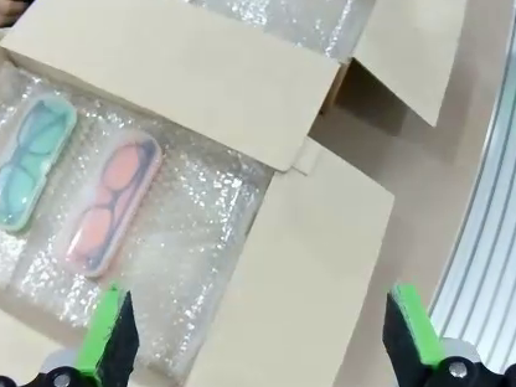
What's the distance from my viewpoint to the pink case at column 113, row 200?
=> 0.471 metres
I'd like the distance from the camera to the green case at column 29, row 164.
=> 0.445 metres
